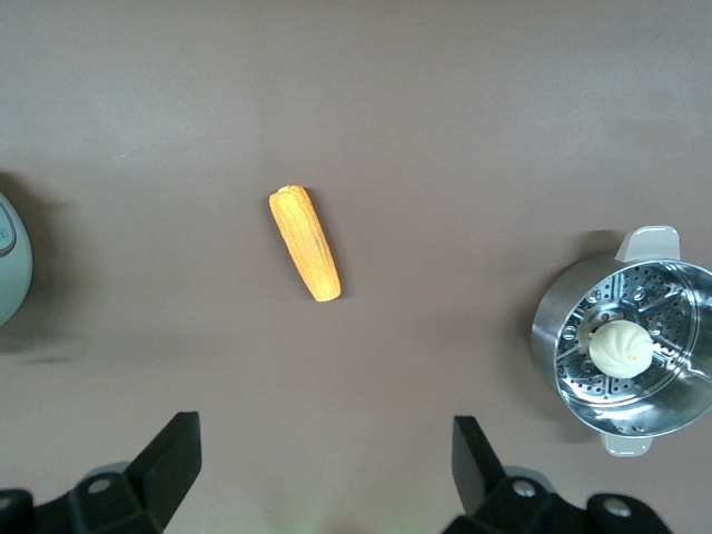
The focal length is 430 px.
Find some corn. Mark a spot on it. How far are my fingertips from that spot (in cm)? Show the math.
Where the fingertips would meet: at (330, 425), depth ~ 16.4 cm
Corn: at (290, 205), depth ~ 52.7 cm
Ahead = object depth - fingertip depth = 52.7 - 16.4 = 36.3 cm
Right of the fingertips ~ -7.2 cm
Down from the fingertips ~ -13.7 cm
Distance = sqrt(ahead**2 + right**2 + down**2) = sqrt(36.3**2 + (-7.2)**2 + (-13.7)**2) = 39.5 cm
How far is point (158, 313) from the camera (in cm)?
60.3
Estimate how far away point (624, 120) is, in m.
0.541
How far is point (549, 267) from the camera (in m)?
0.585
